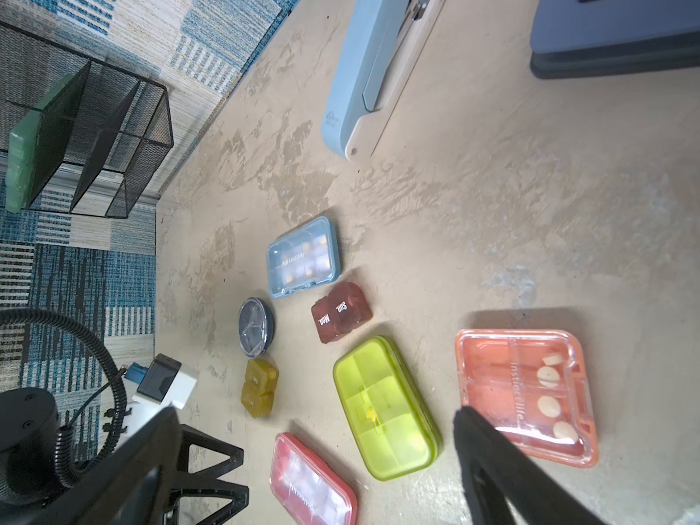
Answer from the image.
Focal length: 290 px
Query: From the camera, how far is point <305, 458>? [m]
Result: 0.323 m.
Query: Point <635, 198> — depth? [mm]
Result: 192 mm.
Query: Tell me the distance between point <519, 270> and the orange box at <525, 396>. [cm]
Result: 7.8 cm.
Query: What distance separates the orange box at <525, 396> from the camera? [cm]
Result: 20.1 cm.
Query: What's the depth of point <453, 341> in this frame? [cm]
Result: 24.4 cm.
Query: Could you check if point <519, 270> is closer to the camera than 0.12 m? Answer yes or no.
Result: No.
